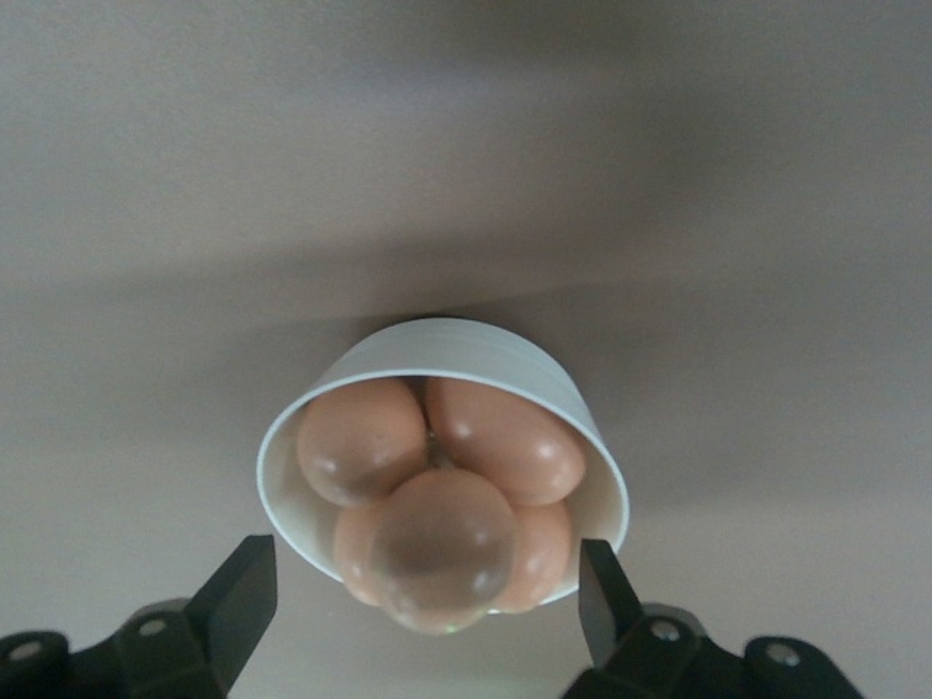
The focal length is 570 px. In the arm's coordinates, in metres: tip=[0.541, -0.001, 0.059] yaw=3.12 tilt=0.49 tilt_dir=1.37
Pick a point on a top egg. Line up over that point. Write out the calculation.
Top egg: at (441, 542)
Where the gripper would land: (432, 556)
Error right in the image ≈ 0.004 m
Error up in the image ≈ 0.012 m
Image right, in the arm's axes = (cos(yaw), sin(yaw)) = (cos(3.12), sin(3.12)) = (-1.000, 0.022)
Image up, in the arm's axes = (-sin(yaw), cos(yaw)) = (-0.022, -1.000)
Move = error right · image right + error up · image up = 0.004 · (-1.000, 0.022) + 0.012 · (-0.022, -1.000) = (-0.004, -0.012) m
Goal = tip + move = (0.541, -0.001) + (-0.004, -0.012) = (0.537, -0.013) m
Length of the move = √((-0.004)² + (-0.012)²) = 0.013 m
Already lined up (within 0.02 m)? 0.013 < 0.02, so yes
